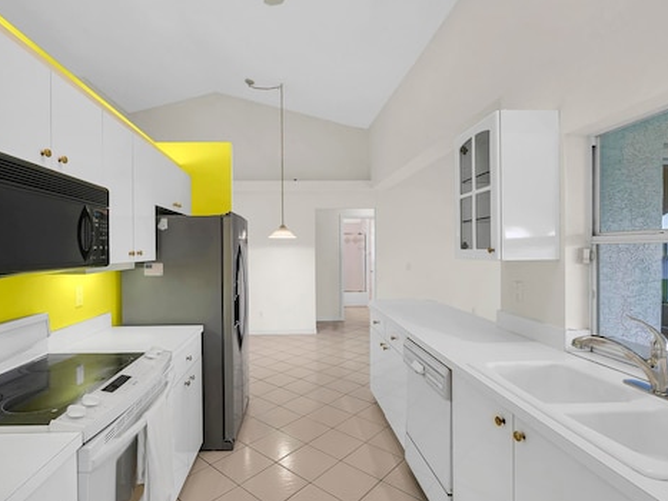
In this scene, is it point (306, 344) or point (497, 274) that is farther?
point (306, 344)

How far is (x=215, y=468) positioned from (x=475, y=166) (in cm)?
241

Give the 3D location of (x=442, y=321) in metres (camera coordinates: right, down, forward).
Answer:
(0.71, 0.47, 2.60)

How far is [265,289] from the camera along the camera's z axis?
6042 millimetres

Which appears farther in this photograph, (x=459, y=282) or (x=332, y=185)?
(x=332, y=185)

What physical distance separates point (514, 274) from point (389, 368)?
3.37 ft

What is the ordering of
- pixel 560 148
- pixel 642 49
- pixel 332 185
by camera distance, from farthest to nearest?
pixel 332 185 > pixel 560 148 > pixel 642 49

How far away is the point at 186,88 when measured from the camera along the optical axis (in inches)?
209

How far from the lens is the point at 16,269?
1.07 m

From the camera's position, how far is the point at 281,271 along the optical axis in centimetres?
610

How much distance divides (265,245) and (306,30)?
3292 millimetres

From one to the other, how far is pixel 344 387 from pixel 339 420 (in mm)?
725

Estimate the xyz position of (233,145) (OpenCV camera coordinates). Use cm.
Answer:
(-160, -165, 585)

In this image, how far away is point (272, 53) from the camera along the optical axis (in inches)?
164

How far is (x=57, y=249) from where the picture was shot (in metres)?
1.27

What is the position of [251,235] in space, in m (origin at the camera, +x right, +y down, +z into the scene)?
(-1.36, -0.24, 6.01)

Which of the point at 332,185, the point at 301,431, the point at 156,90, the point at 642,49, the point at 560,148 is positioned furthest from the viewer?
the point at 332,185

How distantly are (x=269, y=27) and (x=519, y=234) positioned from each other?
10.00 feet

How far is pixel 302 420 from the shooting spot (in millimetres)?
3048

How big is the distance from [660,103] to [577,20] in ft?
1.88

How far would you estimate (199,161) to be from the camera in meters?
3.51

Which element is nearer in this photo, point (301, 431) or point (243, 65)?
point (301, 431)

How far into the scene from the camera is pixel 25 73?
119 centimetres
